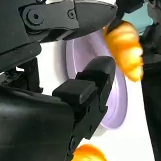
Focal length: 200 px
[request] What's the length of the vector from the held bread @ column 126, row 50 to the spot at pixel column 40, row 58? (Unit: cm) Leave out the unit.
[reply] 11.2
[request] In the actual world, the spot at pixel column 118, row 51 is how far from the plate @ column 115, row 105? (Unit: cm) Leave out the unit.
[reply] 12.9
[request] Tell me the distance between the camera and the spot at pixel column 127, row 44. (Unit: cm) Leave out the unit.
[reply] 26.0
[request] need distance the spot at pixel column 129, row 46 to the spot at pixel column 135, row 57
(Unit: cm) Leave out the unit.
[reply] 1.6
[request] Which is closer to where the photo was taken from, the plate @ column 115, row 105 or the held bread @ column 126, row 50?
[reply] held bread
